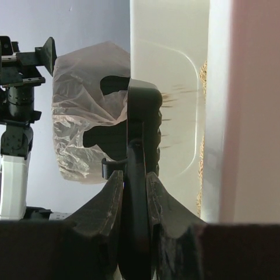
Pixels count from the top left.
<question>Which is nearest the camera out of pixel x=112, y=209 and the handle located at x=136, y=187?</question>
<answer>Pixel x=112, y=209</answer>
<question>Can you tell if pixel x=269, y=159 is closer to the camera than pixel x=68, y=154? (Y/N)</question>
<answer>Y</answer>
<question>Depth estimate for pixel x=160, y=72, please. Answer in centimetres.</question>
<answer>Approx. 39.9 centimetres</answer>
